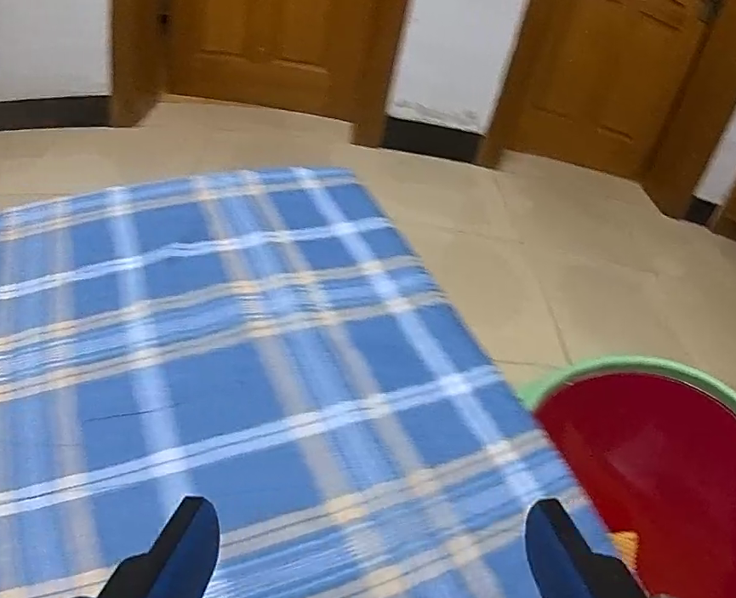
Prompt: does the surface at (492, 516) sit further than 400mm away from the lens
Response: no

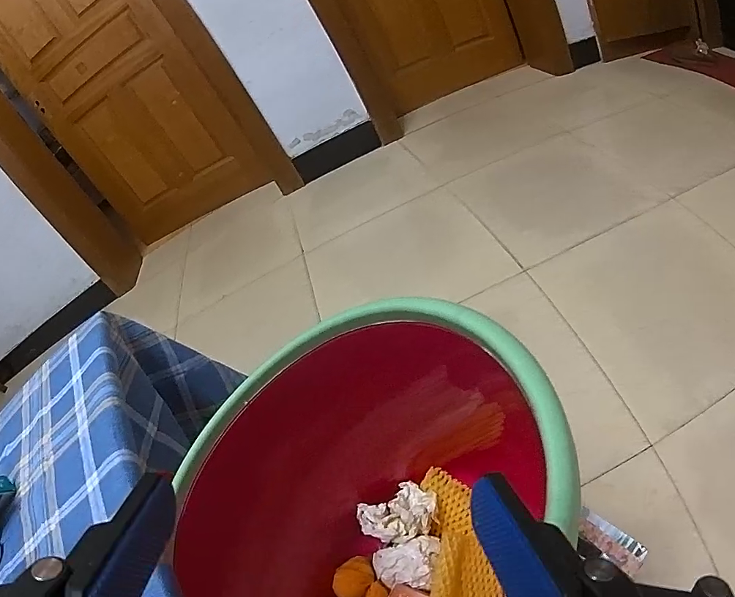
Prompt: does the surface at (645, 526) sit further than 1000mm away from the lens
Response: no

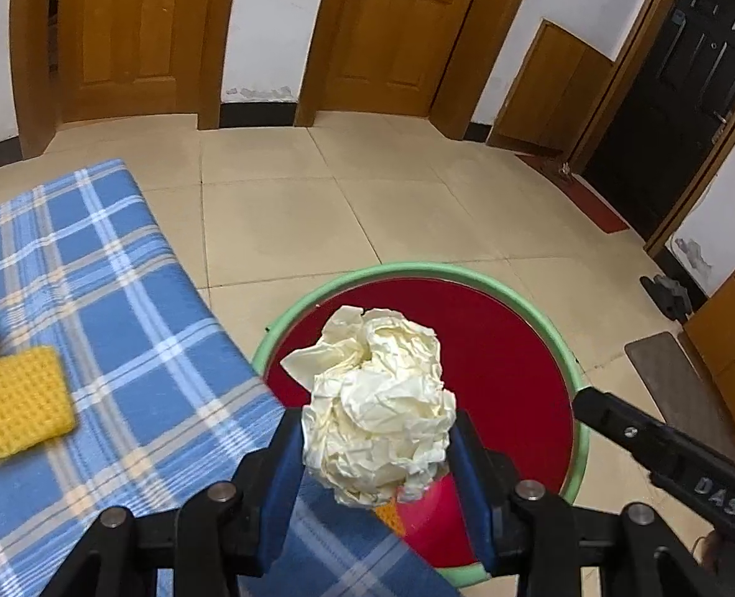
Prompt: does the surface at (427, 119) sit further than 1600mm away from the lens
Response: yes

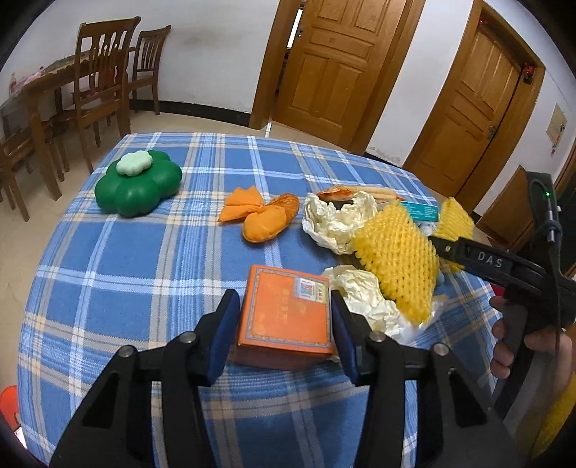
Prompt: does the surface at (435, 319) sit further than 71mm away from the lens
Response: yes

